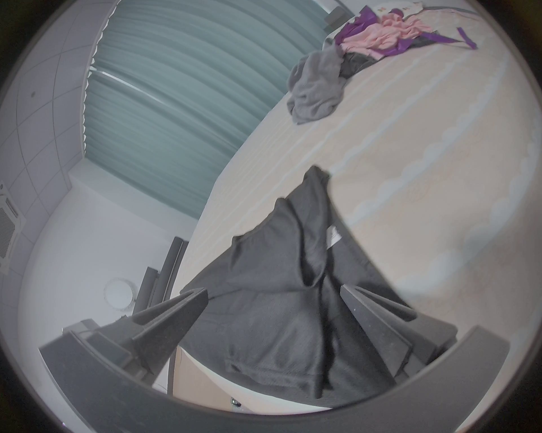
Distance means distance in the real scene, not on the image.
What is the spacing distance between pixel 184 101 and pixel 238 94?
1.907 ft

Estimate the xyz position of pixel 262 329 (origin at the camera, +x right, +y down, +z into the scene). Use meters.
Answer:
(-0.008, 0.117, 0.129)

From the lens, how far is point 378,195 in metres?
0.114

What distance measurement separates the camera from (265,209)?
0.270m

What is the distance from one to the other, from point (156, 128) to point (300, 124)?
189.4 cm

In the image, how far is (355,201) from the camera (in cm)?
13.3

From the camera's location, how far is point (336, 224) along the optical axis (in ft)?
0.455

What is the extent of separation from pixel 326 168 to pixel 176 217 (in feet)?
8.922

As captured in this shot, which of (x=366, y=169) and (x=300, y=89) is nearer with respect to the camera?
(x=366, y=169)

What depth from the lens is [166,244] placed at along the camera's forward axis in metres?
2.052

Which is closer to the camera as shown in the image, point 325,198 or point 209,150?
point 325,198

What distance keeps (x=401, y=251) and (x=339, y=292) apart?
57 mm

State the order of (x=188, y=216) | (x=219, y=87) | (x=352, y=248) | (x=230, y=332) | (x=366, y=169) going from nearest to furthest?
(x=352, y=248), (x=366, y=169), (x=230, y=332), (x=219, y=87), (x=188, y=216)

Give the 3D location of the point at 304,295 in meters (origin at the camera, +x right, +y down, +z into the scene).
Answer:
(0.029, 0.069, 0.117)

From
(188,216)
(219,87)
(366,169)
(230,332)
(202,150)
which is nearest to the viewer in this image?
(366,169)

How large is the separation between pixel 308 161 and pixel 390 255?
0.624ft

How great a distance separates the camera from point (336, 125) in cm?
21.2

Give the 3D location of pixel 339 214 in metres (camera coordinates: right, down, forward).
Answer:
(0.071, -0.002, 0.142)

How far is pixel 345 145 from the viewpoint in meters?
0.176

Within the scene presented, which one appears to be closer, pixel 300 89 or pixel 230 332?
pixel 230 332

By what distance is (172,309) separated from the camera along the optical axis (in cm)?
5.5

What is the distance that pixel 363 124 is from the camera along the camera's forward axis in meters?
0.161

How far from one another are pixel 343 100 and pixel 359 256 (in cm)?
29.7
